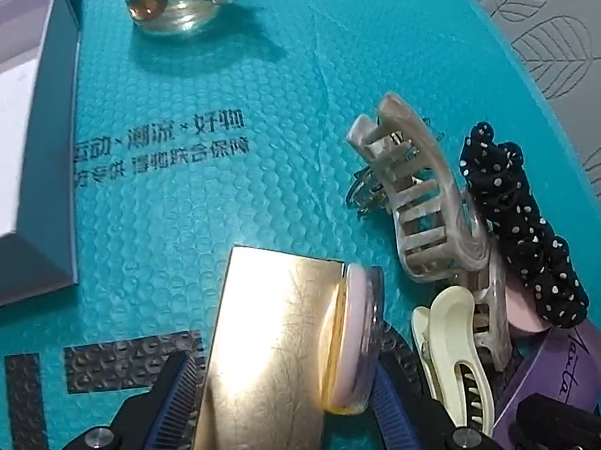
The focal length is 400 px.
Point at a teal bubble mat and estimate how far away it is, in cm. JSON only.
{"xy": [216, 80], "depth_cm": 22.8}
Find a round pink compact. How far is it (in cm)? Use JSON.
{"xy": [355, 338], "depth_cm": 10.8}
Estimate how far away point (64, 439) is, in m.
0.152
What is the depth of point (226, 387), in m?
0.116
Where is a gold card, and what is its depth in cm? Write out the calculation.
Pixel: (265, 384)
Endpoints: (206, 376), (321, 395)
Size in pixels = sqrt((321 - 206)**2 + (395 - 376)**2) = 117 px
True size ~ 3.6 cm
Depth = focal length * true size / size in pixels = 400 * 3.6 / 117 = 12.3 cm
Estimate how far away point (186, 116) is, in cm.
21.7
